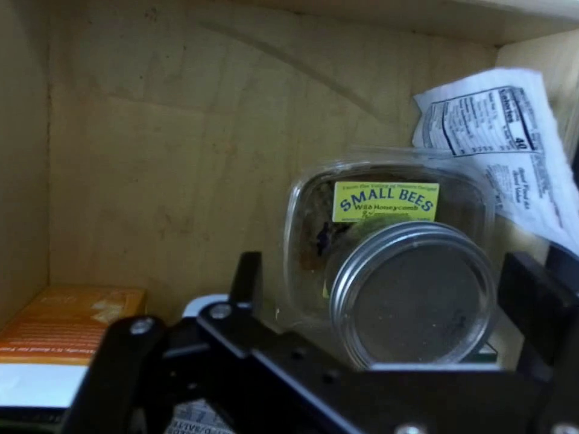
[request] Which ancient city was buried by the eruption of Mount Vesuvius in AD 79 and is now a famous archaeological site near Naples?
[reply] Pompeii was buried by the eruption of Mount Vesuvius in AD 79.
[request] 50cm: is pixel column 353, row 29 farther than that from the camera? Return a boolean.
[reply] false
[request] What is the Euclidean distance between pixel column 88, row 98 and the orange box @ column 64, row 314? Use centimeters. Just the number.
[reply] 13.9
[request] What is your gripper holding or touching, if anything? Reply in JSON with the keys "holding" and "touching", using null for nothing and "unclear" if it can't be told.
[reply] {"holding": null, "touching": "unclear"}
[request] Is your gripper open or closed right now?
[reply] It's open.
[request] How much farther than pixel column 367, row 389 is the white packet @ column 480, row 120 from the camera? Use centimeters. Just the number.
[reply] 17.8
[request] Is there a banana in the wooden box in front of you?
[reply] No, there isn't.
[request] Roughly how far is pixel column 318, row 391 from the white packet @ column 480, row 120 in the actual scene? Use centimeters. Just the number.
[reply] 22.2
